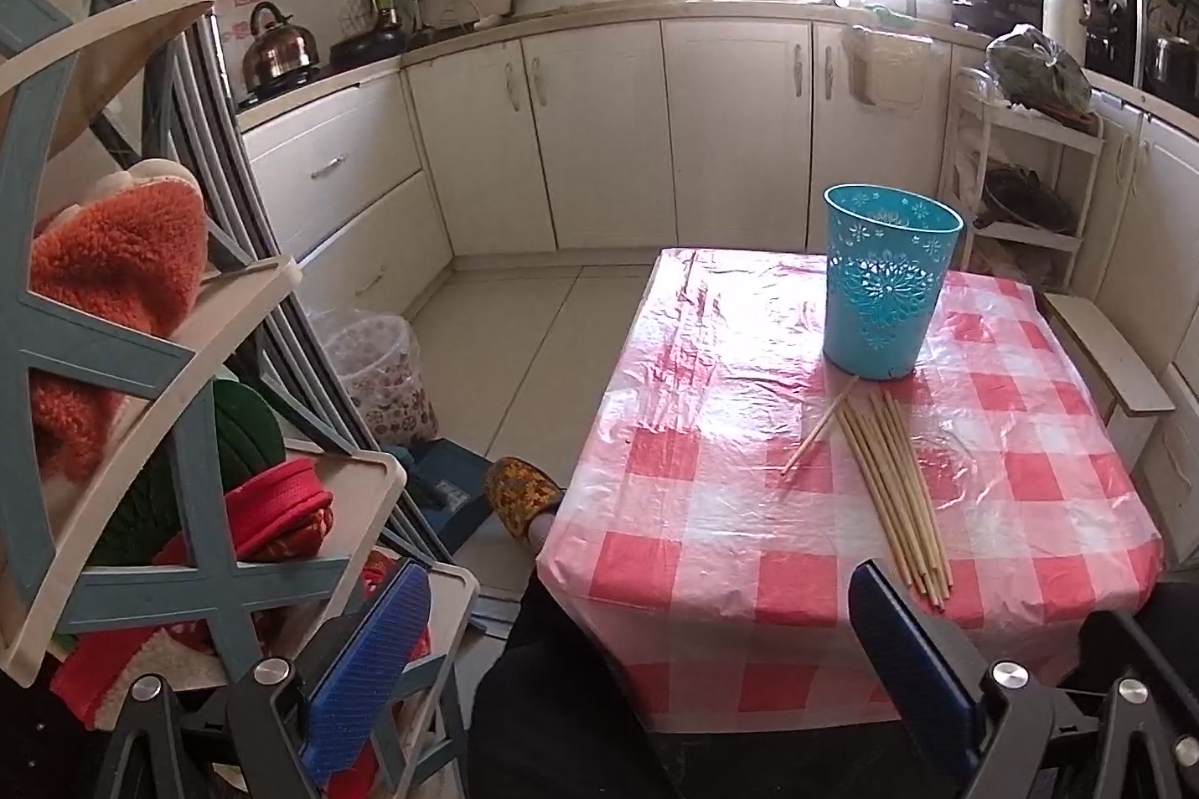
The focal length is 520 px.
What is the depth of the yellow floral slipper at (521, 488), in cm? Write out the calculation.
Real size ~ 11.0 cm
Edge pixels: (497, 515), (540, 469)
Size in pixels = sqrt((540 - 497)**2 + (515 - 469)**2) = 63 px
Distance from the camera = focal length * real size / size in pixels = 520 * 11.0 / 63 = 90.8 cm
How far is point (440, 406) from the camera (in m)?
1.18
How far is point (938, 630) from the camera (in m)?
0.08
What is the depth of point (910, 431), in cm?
41.1
